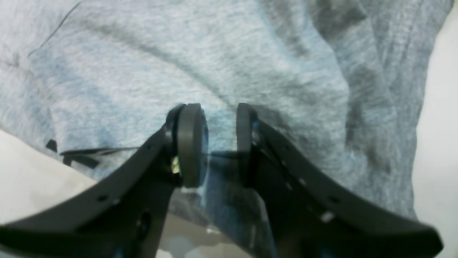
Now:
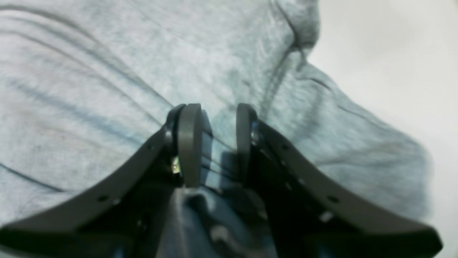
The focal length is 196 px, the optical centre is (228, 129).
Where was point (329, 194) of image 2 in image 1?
on the gripper
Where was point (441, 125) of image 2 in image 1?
out of view
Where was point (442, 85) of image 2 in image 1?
out of view
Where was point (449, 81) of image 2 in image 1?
out of view
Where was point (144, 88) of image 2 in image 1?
out of view
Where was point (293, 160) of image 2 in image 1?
on the gripper
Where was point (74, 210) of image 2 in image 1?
on the gripper
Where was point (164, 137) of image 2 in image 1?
on the gripper
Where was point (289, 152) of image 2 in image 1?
on the gripper
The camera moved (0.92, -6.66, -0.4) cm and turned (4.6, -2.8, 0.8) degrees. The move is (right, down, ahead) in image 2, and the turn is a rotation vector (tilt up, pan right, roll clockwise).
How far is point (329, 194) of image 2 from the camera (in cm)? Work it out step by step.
Match in image 1: it moves with the camera, so can't triangulate
Depth ≈ 5.7 cm
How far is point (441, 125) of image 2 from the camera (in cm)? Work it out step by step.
Match in image 1: out of view, so can't triangulate
Depth ≈ 9.4 cm
